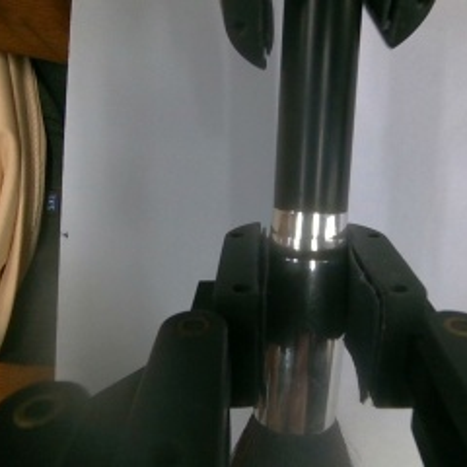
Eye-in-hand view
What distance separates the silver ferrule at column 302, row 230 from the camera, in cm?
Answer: ~7.6 centimetres
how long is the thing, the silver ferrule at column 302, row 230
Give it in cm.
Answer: ~1.3 centimetres
